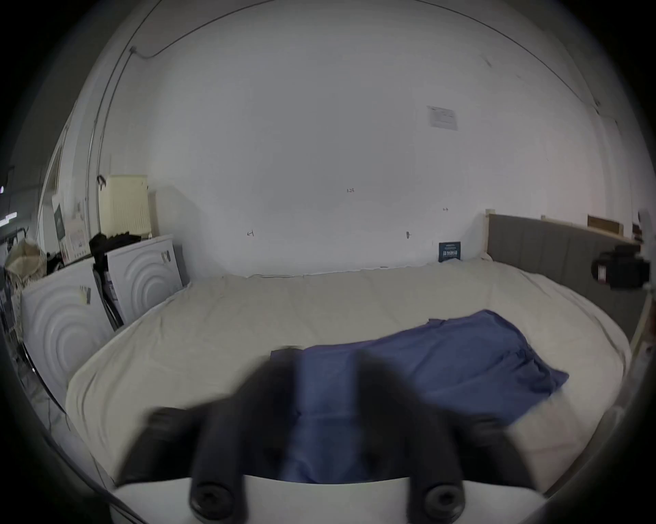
I want to know how far the spot at pixel (x=417, y=382) is from the spot at pixel (x=282, y=332). Use cm. A rough figure will do. Answer in JSON.
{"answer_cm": 39}
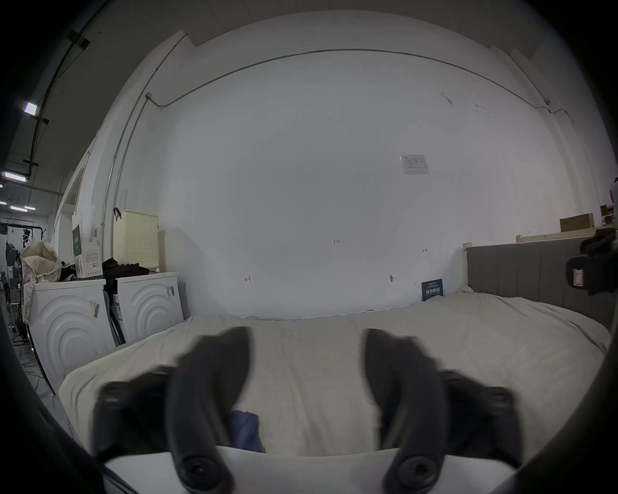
I want to know how far the spot at pixel (x=288, y=235) is from the spot at pixel (x=309, y=110). Use cm. A rough figure will do. Answer in JSON.
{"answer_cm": 107}
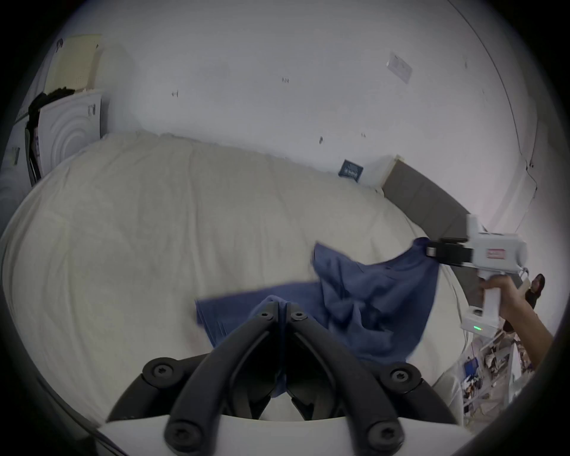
I want to know how far the spot at pixel (x=191, y=322) is from the spot at pixel (x=214, y=222). Use cm. A rough figure will do. Answer in JSON.
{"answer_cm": 22}
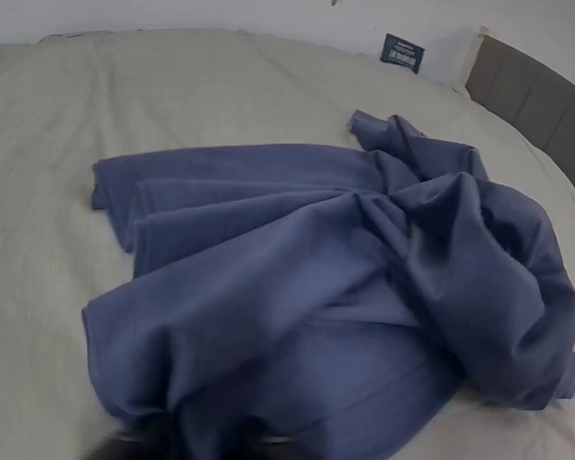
I want to know how far the spot at pixel (x=199, y=395) is from the spot at pixel (x=280, y=421). Use cm. A rough figure will do. Answer in JSON.
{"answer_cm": 4}
